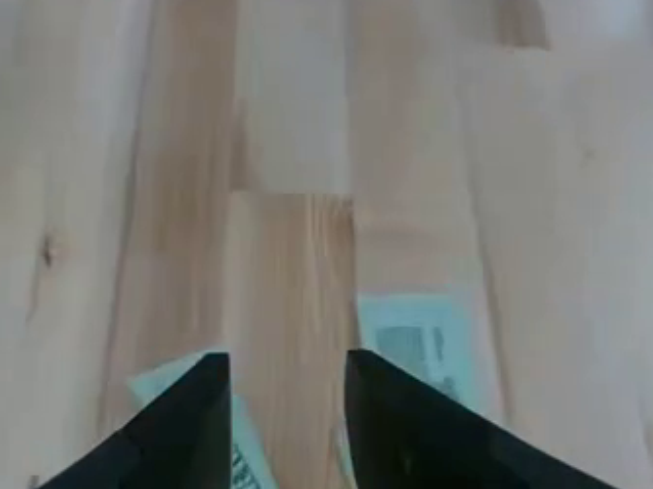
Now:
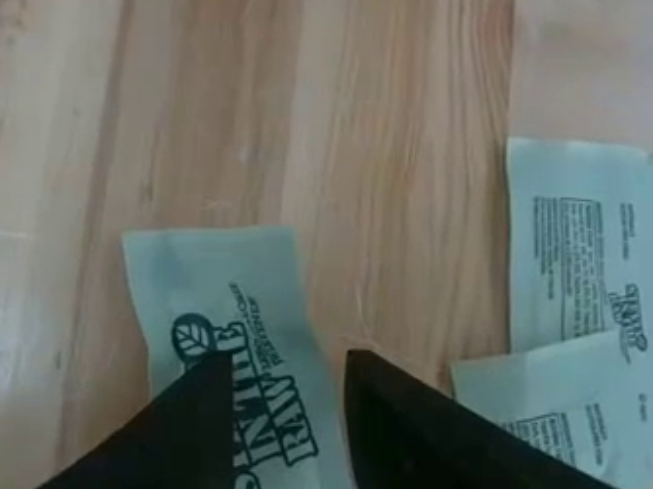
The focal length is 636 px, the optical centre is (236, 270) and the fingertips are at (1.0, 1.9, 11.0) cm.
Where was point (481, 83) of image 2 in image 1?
[337, 269]
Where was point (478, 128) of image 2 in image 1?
[337, 295]
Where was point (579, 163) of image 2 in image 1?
[403, 305]
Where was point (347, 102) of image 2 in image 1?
[255, 289]
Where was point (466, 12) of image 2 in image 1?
[323, 228]
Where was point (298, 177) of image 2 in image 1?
[229, 335]
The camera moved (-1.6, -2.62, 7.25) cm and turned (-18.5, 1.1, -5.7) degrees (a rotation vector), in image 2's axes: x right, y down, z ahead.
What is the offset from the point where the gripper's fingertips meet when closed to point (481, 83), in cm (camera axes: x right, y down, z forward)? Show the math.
Match in image 1: (337, 269)
Lens distortion: small
Corrected for the turn = (337, 269) rotated by (18.5, -1.1, 5.7) degrees = (340, 67)
Disparity in x = 340 − 481 = -141 px
Pixels from centre = 340 − 236 = 104 px
Depth = (focal length × move right − pixels from centre × move ahead) / disparity = (636 × (-1.6) − 104 × 7.25) / (-141) = (-1017.6 − 754) / (-141) = -1771.6 / (-141) = 12.6 cm
Right of the camera = (x − centre x) × depth / focal length = (481 − 236) × 12.6 / 636 = 4.9 cm
Down from the camera = (y − centre y) × depth / focal length = (83 − 270) × 12.6 / 636 = -3.7 cm
Offset = (right, down, depth) − fingertips = (4.9, -3.7, 12.6) − (1.0, 1.9, 11.0) = (3.9, -5.6, 1.6) cm
Between the fingers? no
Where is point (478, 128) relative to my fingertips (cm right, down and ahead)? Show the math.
Match in image 1: (337, 295)
Lens distortion: small
Corrected for the turn = (337, 295) rotated by (18.5, -1.1, 5.7) degrees = (335, 95)
Disparity in x = 335 − 478 = -143 px
Pixels from centre = 335 − 236 = 99 px
Depth = (focal length × move right − pixels from centre × move ahead) / disparity = (636 × (-1.6) − 99 × 7.25) / (-143) = (-1017.6 − 717.75) / (-143) = -1735.35 / (-143) = 12.1 cm
Right of the camera = (x − centre x) × depth / focal length = (478 − 236) × 12.1 / 636 = 4.6 cm
Down from the camera = (y − centre y) × depth / focal length = (128 − 270) × 12.1 / 636 = -2.7 cm
Offset = (right, down, depth) − fingertips = (4.6, -2.7, 12.1) − (1.0, 1.9, 11.0) = (3.6, -4.6, 1.1) cm
Between the fingers? no
